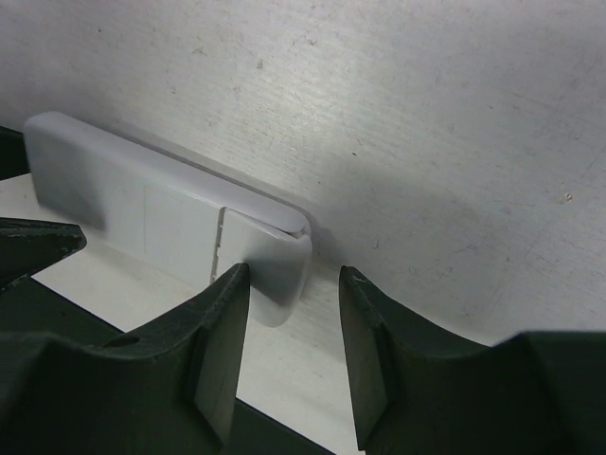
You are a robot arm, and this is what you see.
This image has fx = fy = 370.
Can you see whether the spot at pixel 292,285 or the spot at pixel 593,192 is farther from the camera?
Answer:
spot at pixel 292,285
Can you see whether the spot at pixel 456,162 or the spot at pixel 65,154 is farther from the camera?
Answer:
spot at pixel 65,154
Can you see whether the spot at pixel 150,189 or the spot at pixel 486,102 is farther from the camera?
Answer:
spot at pixel 150,189
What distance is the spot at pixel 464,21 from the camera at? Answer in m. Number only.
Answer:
0.100
